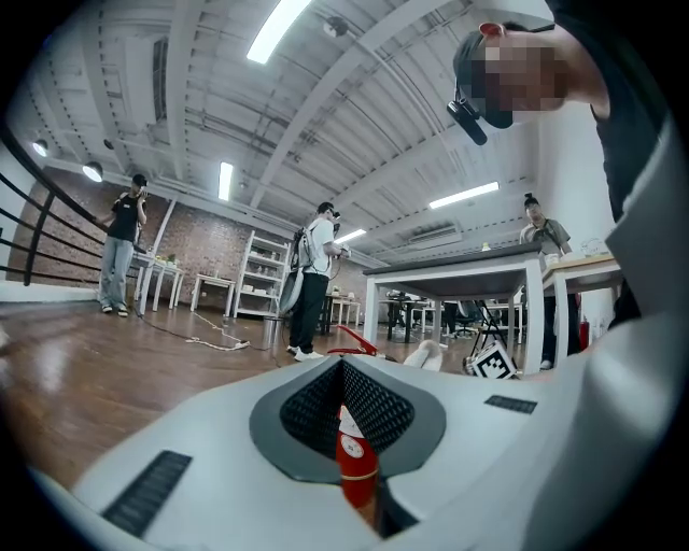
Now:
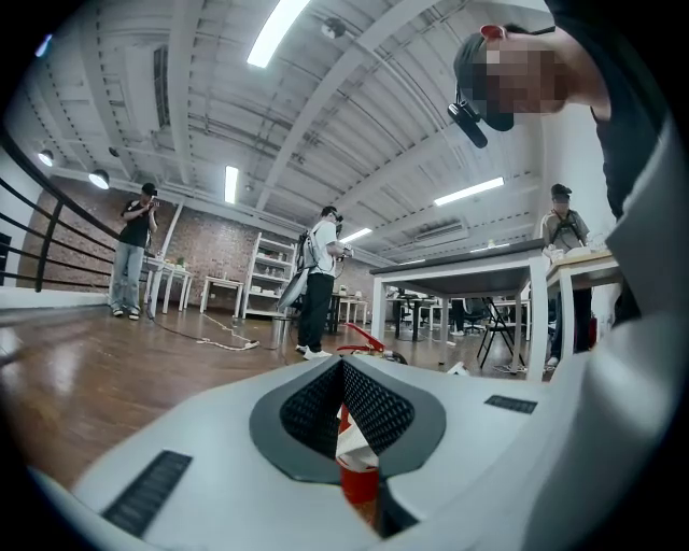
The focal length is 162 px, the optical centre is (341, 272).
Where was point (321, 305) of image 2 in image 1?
[314, 305]
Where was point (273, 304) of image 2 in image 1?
[266, 303]
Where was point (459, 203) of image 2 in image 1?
[453, 207]
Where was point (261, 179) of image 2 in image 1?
[255, 176]
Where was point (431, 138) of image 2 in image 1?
[428, 141]
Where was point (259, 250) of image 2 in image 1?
[252, 248]
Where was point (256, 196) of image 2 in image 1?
[251, 194]
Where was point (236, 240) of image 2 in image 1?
[229, 238]
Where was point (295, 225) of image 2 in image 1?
[289, 224]
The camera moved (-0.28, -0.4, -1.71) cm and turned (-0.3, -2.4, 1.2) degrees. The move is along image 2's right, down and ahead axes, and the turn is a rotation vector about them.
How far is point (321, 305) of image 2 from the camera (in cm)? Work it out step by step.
In image 1: (314, 305)
Lens distortion: small
Corrected for the turn = (314, 305) rotated by (0.3, 2.4, -1.2) degrees = (322, 304)
Shift in x = 322 - 321 = 1 px, too small to triangulate
Depth ~ 150.2 cm
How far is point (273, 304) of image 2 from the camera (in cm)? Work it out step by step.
In image 1: (266, 303)
Lens distortion: small
Corrected for the turn = (266, 303) rotated by (0.3, 2.4, -1.2) degrees = (275, 303)
Shift in x = 275 - 273 = 2 px, too small to triangulate
Depth ~ 410.1 cm
